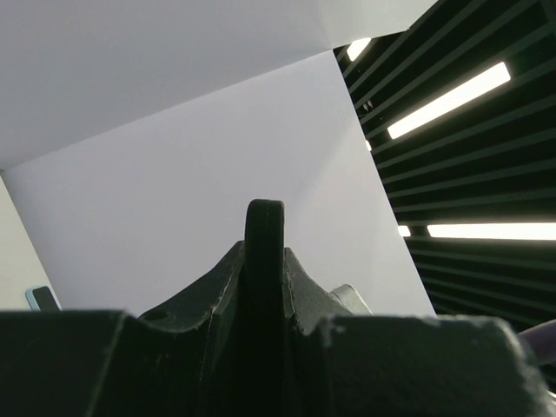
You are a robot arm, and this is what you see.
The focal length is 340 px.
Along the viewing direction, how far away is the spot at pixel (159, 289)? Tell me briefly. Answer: 883 millimetres.
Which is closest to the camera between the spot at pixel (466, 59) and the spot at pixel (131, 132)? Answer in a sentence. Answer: The spot at pixel (131, 132) is nearer the lens.
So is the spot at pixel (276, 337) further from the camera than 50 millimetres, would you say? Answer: Yes
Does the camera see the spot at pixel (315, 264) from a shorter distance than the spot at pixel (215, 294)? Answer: No
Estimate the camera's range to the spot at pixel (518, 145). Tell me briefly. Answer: Approximately 1810 millimetres.
